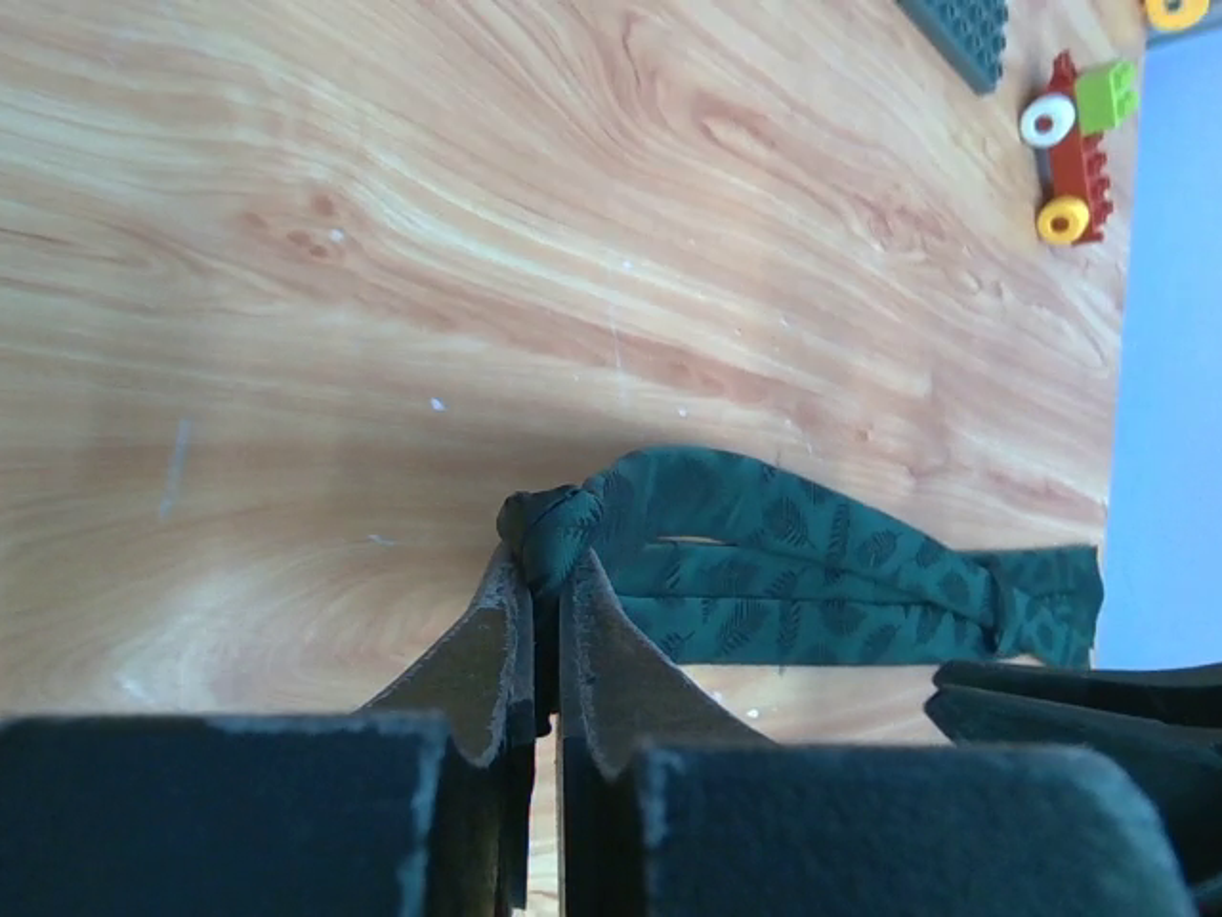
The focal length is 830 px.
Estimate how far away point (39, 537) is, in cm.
16.5
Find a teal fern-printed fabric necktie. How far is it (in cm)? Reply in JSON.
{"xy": [770, 574], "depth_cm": 33.0}
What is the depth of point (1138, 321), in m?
0.69
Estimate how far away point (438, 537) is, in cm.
22.9
